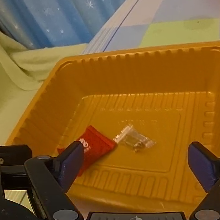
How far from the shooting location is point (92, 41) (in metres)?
0.525

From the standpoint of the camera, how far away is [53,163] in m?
0.102

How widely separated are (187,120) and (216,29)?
0.676ft

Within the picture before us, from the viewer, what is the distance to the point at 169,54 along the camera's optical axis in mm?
303

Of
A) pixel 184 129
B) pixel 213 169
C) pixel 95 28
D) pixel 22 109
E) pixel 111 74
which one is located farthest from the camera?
pixel 22 109

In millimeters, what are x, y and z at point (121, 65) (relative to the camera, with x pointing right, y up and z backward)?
(17, 64, -346)

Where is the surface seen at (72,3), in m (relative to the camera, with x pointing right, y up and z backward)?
(-0.167, 0.442, -0.945)

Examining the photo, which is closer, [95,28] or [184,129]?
[184,129]

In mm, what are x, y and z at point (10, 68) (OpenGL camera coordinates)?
(-518, 204, -1162)

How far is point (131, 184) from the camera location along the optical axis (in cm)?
27.1

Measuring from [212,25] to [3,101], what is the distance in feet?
3.578

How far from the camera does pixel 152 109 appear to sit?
13.14 inches

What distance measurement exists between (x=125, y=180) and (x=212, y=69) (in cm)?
17.6

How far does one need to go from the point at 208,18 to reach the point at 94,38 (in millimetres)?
253

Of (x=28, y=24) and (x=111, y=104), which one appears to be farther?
(x=28, y=24)

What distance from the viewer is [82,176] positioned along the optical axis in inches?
12.02

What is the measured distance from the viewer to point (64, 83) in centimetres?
38.8

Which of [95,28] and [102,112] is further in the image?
[95,28]

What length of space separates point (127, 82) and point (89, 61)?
0.067m

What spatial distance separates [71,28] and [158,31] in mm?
734

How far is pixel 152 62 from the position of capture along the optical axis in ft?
1.058

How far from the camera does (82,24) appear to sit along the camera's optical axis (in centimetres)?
102.6

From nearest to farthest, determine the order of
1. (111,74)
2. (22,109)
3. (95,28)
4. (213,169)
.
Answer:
(213,169) < (111,74) < (95,28) < (22,109)
